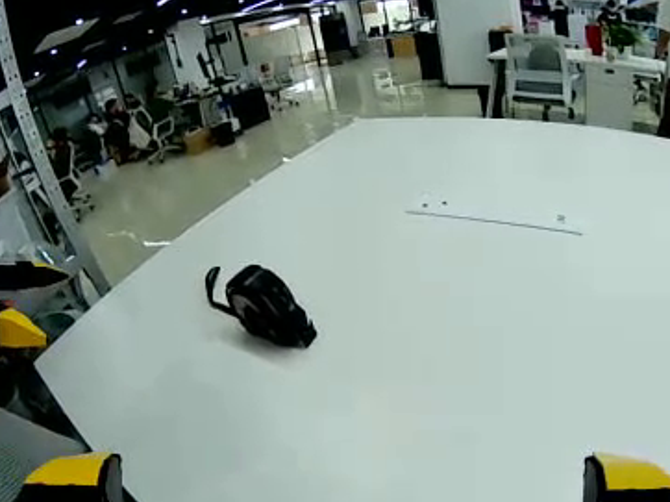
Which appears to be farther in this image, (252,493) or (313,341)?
(313,341)

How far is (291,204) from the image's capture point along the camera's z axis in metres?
0.79

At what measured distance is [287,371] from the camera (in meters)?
0.41

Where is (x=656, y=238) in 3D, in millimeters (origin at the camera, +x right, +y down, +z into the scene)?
(480, -29, 445)

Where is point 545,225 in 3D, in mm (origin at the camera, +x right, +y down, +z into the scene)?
(317, -43, 535)

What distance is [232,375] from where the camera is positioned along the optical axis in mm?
420

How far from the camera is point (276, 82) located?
5813 millimetres

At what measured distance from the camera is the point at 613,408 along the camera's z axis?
0.27 metres

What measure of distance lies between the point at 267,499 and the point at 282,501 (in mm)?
14

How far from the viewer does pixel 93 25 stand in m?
4.67

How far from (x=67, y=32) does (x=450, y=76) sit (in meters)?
6.11

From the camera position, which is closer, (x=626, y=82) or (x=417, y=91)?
(x=626, y=82)

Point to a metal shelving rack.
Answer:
(4, 28)

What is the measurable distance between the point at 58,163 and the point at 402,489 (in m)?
5.08

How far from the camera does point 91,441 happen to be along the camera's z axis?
36.3 centimetres

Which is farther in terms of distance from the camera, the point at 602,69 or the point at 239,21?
the point at 239,21

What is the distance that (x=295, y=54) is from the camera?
20.336 ft

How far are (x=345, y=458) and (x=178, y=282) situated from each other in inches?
17.22
